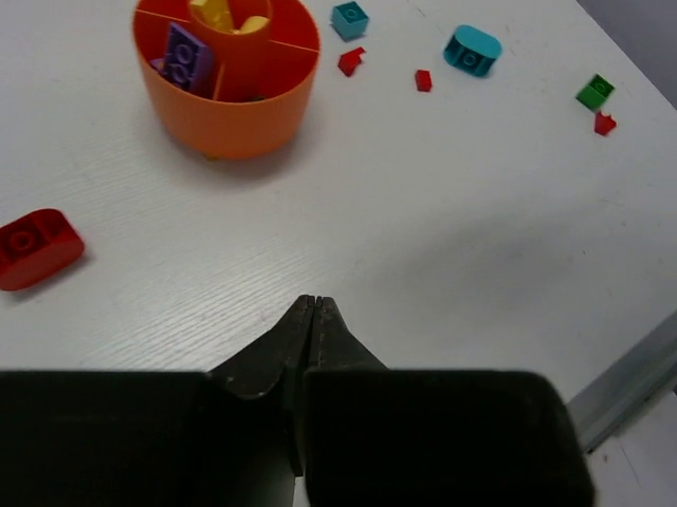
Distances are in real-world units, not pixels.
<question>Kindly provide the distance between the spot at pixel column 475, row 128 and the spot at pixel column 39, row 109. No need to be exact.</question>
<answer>The direct distance between the spot at pixel column 475, row 128 and the spot at pixel column 39, row 109 works out to 0.45 metres.</answer>
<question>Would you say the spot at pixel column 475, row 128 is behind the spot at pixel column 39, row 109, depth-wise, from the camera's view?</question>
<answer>yes</answer>
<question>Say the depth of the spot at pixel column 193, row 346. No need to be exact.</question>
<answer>The camera depth at the spot at pixel column 193, row 346 is 0.33 metres.</answer>
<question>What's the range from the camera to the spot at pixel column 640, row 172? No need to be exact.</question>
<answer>In this image, the depth of the spot at pixel column 640, row 172 is roughly 0.52 metres.</answer>
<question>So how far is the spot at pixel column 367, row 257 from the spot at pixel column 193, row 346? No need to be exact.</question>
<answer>Measured in 3D, the distance from the spot at pixel column 367, row 257 to the spot at pixel column 193, row 346 is 0.17 metres.</answer>
